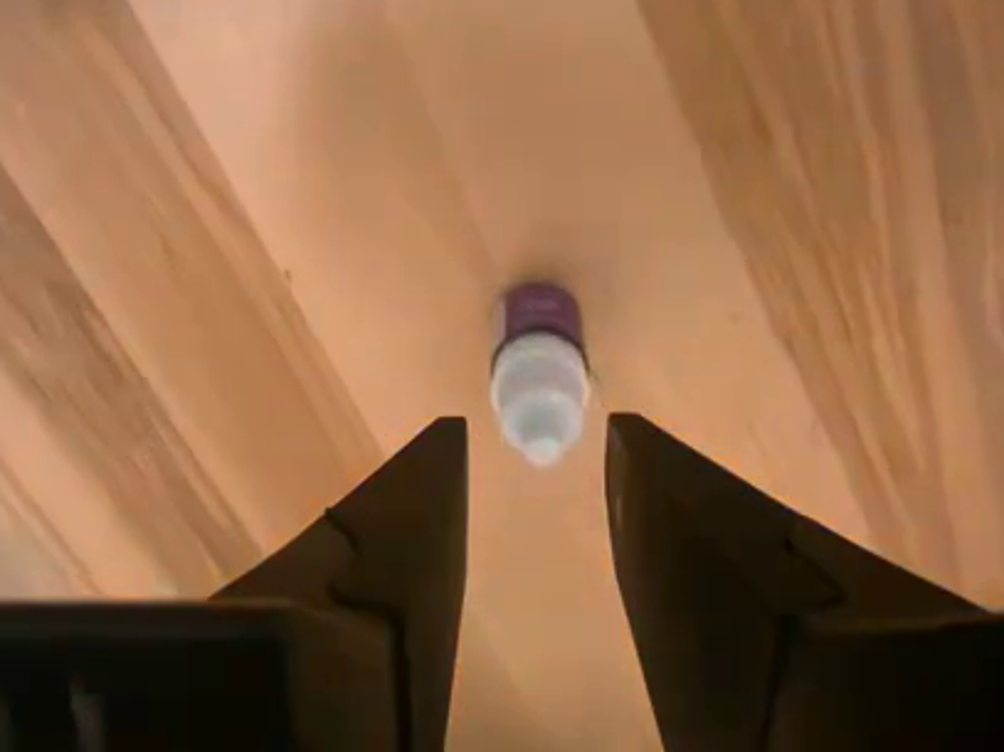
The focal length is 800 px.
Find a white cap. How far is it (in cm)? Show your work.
Position in the image: (539, 371)
Edges: (540, 334), (540, 467)
Apparent size = 467 - 334 = 133 px
Real size: about 2.4 cm
Distance = focal length * real size / apparent size = 800 * 2.4 / 133 = 14.4 cm
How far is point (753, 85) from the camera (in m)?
0.148
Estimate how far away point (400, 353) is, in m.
0.179
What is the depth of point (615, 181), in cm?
15.8
